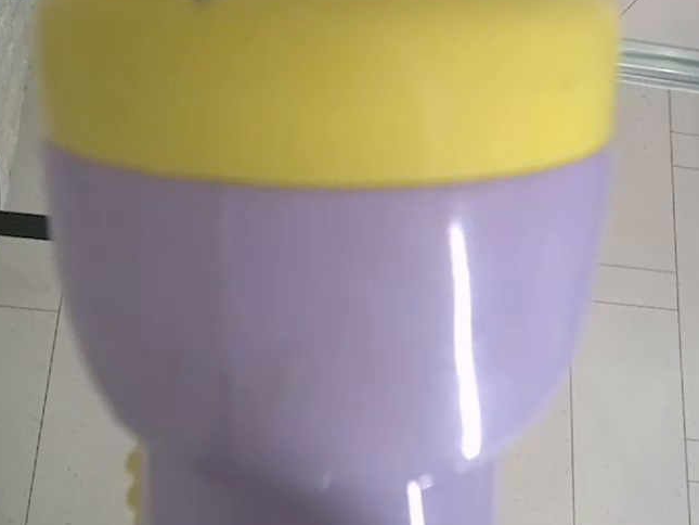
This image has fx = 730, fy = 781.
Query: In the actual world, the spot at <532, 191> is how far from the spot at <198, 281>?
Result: 2.8 centimetres
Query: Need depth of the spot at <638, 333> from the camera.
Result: 76.1 centimetres
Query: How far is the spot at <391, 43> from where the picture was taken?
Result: 5.3 centimetres
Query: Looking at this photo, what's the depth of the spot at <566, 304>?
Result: 6.7 centimetres
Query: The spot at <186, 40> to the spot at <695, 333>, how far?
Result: 81.3 centimetres
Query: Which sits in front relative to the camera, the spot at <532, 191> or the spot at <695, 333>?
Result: The spot at <532, 191>
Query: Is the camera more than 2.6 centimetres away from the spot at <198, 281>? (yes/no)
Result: Yes
